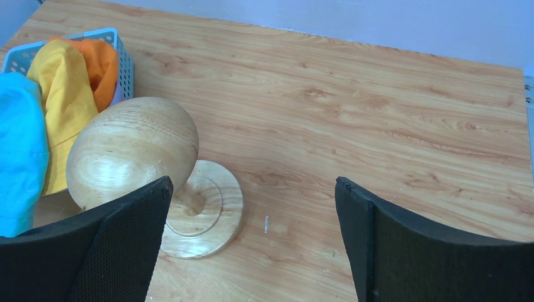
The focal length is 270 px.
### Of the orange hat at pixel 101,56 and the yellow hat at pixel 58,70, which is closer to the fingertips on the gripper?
yellow hat

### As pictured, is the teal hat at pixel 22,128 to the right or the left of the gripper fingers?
left

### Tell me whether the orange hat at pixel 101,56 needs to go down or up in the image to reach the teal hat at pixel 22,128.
down

